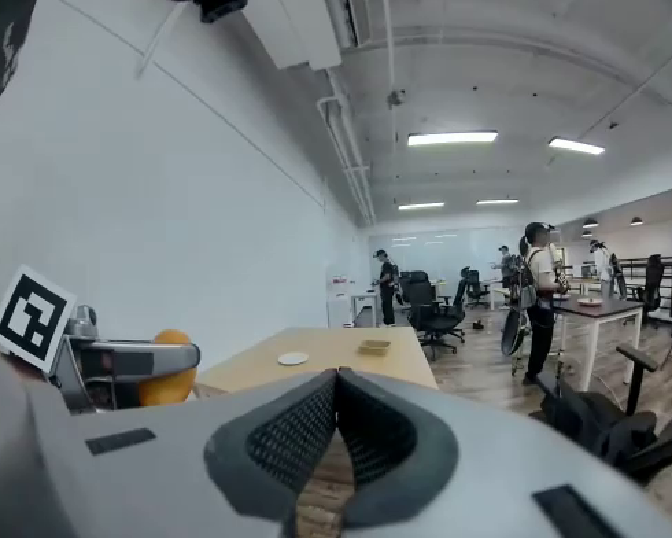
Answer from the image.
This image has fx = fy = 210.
The scene depth at pixel (152, 331) is 2.0 feet.
The scene depth at pixel (357, 120) is 9.1 feet.
The scene depth at pixel (229, 181) is 3.5 feet.
The scene depth at pixel (423, 164) is 13.6 feet.
